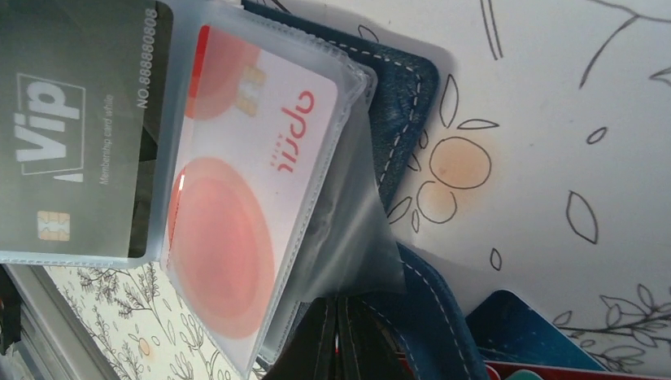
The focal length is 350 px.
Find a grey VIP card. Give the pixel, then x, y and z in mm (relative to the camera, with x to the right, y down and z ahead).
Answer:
(68, 130), at (-73, -16, 95)

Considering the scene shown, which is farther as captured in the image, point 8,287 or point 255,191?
point 8,287

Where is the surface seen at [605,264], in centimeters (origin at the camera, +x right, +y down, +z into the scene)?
(4.9, 1.4, 6.3)

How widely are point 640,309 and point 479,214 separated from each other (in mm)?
31

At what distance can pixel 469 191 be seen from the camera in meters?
0.074

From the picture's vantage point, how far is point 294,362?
0.060 m

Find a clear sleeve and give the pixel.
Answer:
(355,238)

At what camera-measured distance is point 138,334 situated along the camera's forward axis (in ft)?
0.559

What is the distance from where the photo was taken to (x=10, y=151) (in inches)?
3.60

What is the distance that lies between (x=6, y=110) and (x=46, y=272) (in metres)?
0.212

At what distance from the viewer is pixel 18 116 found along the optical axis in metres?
0.089

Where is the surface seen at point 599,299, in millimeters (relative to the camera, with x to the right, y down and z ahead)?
(49, 20, 64)

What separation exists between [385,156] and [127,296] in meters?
0.157

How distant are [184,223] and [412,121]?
78 millimetres

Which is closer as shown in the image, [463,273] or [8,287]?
[463,273]

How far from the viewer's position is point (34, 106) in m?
0.089

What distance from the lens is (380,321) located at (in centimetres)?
9.0

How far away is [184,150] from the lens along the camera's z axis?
10.6 cm

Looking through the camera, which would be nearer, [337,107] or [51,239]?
[337,107]
